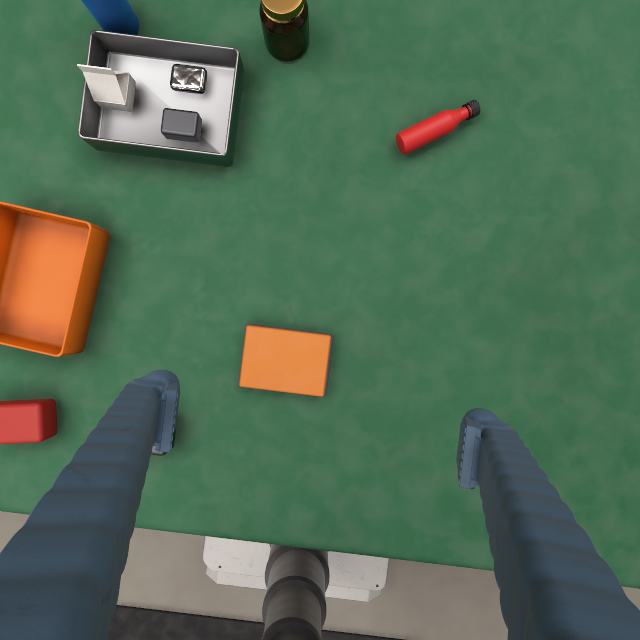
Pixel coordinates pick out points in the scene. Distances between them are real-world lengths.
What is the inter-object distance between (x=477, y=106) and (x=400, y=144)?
5.03 inches

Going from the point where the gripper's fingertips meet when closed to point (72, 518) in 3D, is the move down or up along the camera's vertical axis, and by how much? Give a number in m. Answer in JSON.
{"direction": "up", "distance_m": 0.023}

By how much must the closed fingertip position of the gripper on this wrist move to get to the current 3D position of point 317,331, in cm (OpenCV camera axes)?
(-0.3, -5.3, 37.6)

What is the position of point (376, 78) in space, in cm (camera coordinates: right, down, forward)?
(8.9, -38.2, 67.1)

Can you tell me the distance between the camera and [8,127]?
2.191ft

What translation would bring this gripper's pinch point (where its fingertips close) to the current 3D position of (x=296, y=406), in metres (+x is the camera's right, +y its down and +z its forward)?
(-0.036, 0.066, 0.376)

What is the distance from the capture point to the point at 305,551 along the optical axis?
106.4cm

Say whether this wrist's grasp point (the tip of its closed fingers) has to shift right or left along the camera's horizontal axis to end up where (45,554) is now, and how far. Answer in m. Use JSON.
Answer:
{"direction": "left", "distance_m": 0.055}

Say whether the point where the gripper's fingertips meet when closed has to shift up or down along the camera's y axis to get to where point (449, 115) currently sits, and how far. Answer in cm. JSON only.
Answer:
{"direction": "up", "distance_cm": 37.9}

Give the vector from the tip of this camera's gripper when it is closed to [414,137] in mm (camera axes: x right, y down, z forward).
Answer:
(143, -346, 343)

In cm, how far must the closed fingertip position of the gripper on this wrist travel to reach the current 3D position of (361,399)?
38.6

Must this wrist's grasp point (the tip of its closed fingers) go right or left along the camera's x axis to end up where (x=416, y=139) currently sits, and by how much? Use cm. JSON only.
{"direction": "right", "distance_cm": 14.7}

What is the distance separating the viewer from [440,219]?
67.1 cm

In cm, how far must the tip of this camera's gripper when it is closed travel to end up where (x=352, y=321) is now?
38.6

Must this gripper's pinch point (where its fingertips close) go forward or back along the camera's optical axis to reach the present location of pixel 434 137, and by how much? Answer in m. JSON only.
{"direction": "forward", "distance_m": 0.352}

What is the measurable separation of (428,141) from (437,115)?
0.039m

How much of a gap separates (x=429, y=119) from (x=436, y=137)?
0.028 metres

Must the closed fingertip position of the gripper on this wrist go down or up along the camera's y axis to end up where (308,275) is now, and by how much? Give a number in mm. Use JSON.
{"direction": "up", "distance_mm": 142}

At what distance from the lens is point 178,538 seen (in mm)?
1519

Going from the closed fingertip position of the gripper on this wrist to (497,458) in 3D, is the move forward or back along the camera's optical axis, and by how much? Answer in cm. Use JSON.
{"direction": "back", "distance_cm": 9.2}
